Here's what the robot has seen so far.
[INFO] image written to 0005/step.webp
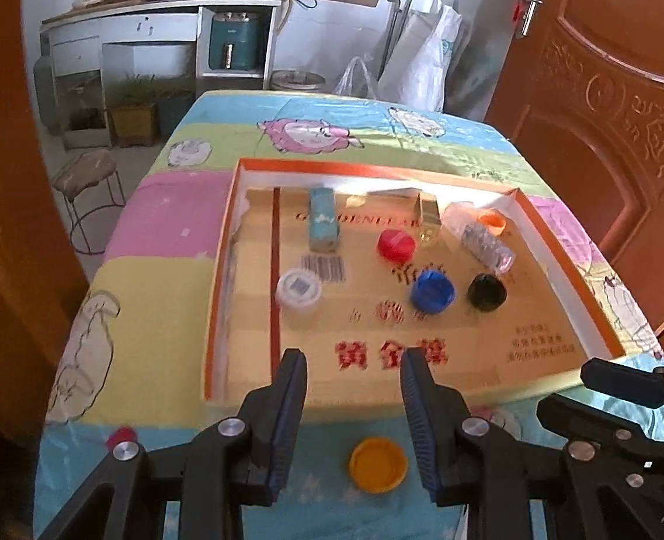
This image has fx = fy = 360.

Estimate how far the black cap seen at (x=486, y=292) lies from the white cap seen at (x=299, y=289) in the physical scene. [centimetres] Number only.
14.2
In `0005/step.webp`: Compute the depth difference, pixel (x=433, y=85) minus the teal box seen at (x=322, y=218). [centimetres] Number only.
96.6
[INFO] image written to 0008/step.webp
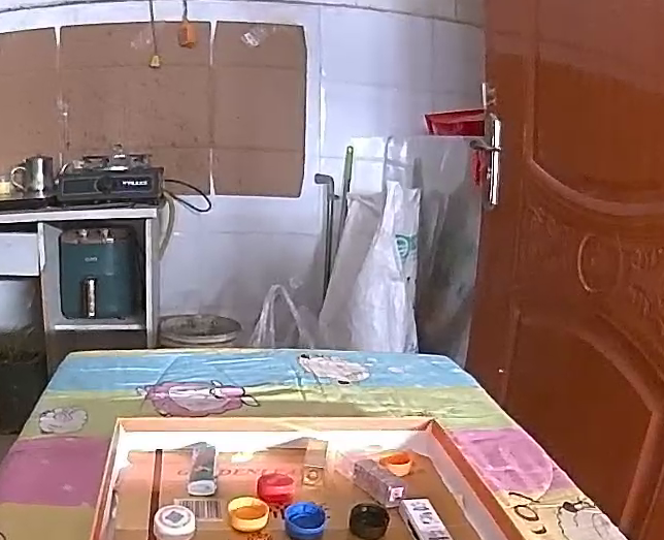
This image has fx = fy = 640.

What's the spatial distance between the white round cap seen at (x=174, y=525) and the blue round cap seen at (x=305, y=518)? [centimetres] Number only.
9.9
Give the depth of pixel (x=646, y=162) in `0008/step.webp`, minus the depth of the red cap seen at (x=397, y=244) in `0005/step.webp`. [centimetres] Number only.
54.6
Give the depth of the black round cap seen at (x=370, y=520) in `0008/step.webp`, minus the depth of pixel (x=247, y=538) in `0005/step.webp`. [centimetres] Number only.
30.6
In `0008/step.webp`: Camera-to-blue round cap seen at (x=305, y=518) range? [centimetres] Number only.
44.1
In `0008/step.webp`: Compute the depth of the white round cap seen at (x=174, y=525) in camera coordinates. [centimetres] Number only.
40.2
